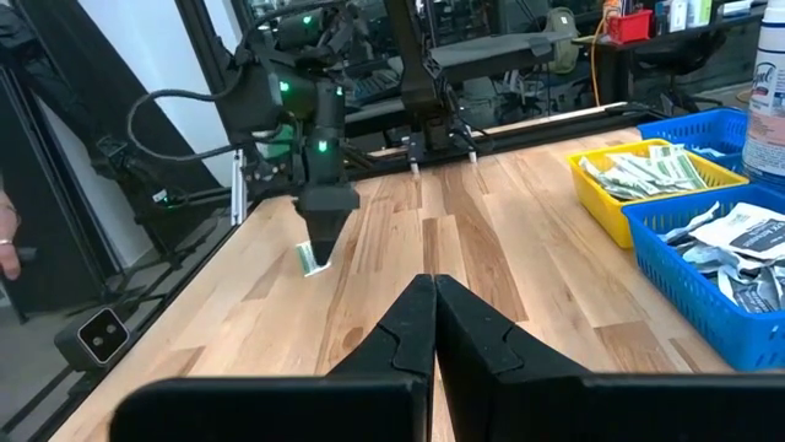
Along the line the hand is pointing, how far ahead of the fingertips does the yellow bin at (649, 172) lie? Give it in millimeters. Answer: 306 mm
How far in front of the tool tip does the blue bin at (736, 246) sit along the gripper's axis, ignoring sideways offset? Give it in millimeters. Answer: 152 mm
How far does the blue bin at (736, 246) sit to either side of the jaws? Give it in millimeters. Answer: 220 mm to the right
